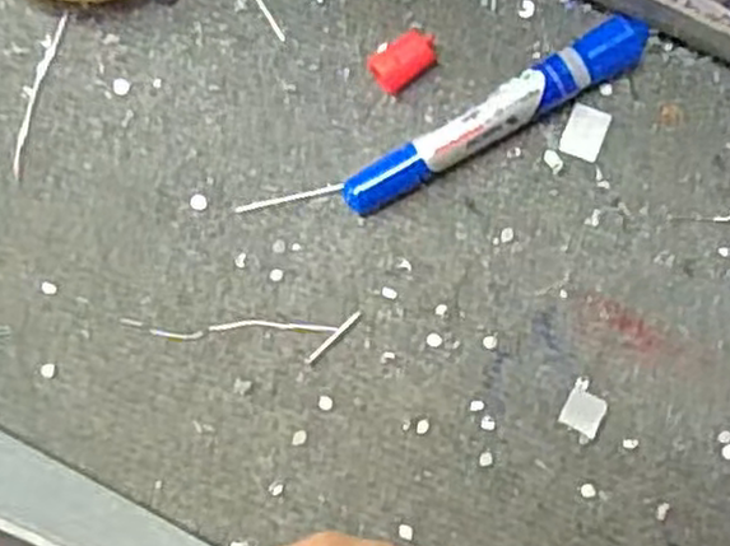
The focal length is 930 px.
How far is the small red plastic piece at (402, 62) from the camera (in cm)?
38.2
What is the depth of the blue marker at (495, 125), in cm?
38.0
